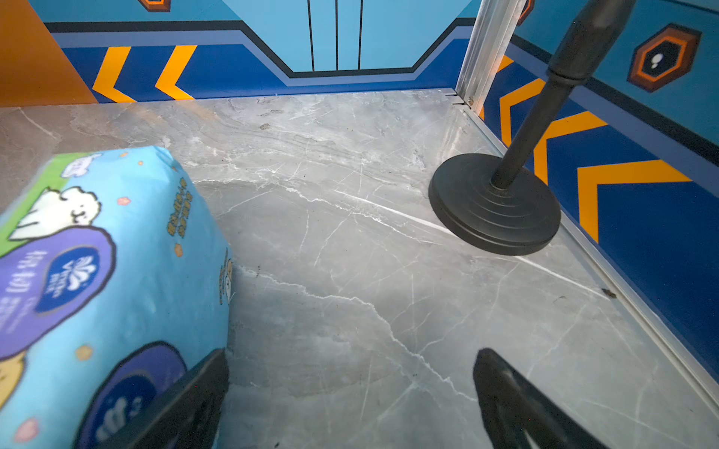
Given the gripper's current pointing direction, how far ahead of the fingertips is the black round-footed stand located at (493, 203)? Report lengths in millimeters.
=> About 140 millimeters.
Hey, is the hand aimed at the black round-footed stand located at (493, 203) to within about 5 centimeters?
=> No
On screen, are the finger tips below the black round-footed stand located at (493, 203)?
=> Yes.
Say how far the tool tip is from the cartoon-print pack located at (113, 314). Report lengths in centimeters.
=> Estimated at 7.8 centimeters.
